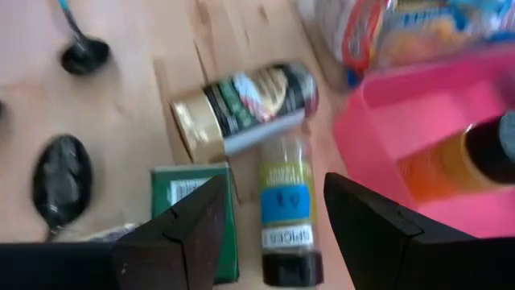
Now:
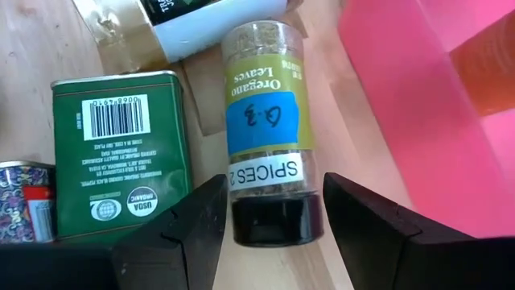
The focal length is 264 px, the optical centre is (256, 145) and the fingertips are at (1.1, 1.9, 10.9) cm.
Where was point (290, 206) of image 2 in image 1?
[303, 261]
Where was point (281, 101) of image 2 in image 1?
[299, 190]
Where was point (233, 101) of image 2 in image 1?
[268, 187]
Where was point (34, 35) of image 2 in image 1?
[127, 127]
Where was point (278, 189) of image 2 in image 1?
[296, 249]
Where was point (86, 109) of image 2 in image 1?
[173, 186]
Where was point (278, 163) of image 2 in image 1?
[297, 231]
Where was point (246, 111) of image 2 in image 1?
[277, 195]
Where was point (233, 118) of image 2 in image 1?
[267, 198]
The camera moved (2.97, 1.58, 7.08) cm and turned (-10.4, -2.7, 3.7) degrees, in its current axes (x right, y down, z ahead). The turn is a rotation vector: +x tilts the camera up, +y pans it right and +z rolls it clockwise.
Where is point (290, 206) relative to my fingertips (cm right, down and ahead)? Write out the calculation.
Match in image 1: (303, 261)
Lens distortion: small
Corrected for the turn = (303, 261) rotated by (10.4, 2.7, -3.7) degrees = (318, 205)
Parallax in x = 318 - 290 = 28 px
Pixels from centre = 318 - 256 = 62 px
Depth = (focal length * move right - pixels from centre * move ahead) / parallax = (264 * 2.97 - 62 * 7.08) / 28 = (784.08 - 438.96) / 28 = 345.12 / 28 = 12.3 cm
Right of the camera = (x - centre x) * depth / focal length = (290 - 256) * 12.3 / 264 = 1.6 cm
Down from the camera = (y - centre y) * depth / focal length = (206 - 145) * 12.3 / 264 = 2.8 cm
From the fingertips = (right, down, depth) - fingertips = (1.6, 2.8, 12.3) - (1.1, 1.9, 10.9) = (0.5, 0.9, 1.4) cm
Between the fingers? maybe
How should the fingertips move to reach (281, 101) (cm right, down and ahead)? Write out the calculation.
Match in image 1: (299, 190)
Lens distortion: small
Corrected for the turn = (299, 190) rotated by (10.4, 2.7, -3.7) degrees = (313, 139)
Parallax in y = 139 - 101 = 38 px
Pixels from centre = 139 - 145 = -6 px
Depth = (focal length * move down - pixels from centre * move ahead) / parallax = (264 * 1.58 - (-6) * 7.08) / 38 = (417.12 - (-42.48)) / 38 = 459.6 / 38 = 12.1 cm
Right of the camera = (x - centre x) * depth / focal length = (281 - 256) * 12.1 / 264 = 1.1 cm
Down from the camera = (y - centre y) * depth / focal length = (101 - 145) * 12.1 / 264 = -2.0 cm
From the fingertips = (right, down, depth) - fingertips = (1.1, -2.0, 12.1) - (1.1, 1.9, 10.9) = (0.0, -3.9, 1.2) cm
Between the fingers? no
